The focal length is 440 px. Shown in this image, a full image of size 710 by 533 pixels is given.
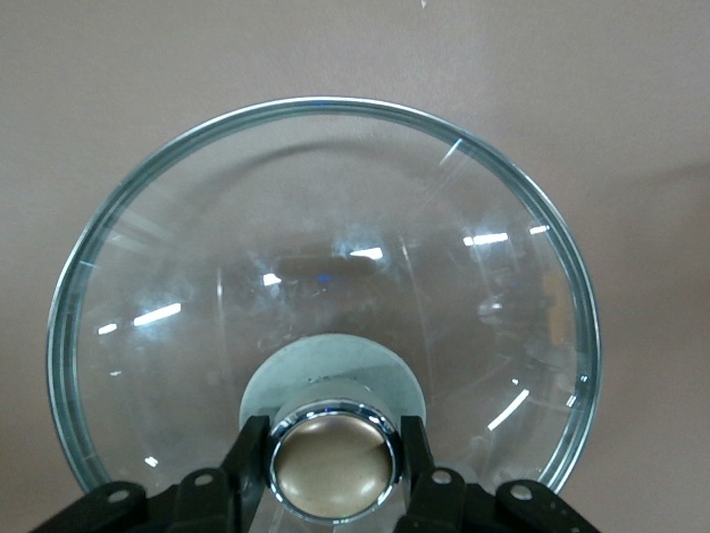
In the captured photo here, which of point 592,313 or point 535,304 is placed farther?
point 535,304

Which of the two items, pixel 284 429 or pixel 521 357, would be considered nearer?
pixel 284 429

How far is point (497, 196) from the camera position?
0.229 metres

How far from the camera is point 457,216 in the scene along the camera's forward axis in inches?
9.29

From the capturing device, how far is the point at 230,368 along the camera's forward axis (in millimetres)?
248

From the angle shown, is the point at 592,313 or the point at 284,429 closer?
the point at 284,429

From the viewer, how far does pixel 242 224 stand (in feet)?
0.771

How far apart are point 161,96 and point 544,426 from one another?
0.876 ft

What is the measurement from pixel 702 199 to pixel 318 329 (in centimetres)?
23.1

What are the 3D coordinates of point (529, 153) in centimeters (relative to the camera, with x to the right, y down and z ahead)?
(9.6, -6.1, 23.9)

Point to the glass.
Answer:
[334, 258]

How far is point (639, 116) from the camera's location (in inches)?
9.38

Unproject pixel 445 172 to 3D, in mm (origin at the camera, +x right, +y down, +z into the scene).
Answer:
(47, -49, 230)

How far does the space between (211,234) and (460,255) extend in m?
0.134

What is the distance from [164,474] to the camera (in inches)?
9.37

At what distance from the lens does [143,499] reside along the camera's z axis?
0.108 meters

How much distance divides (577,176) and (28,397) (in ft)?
1.089

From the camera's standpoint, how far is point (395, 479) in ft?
0.466
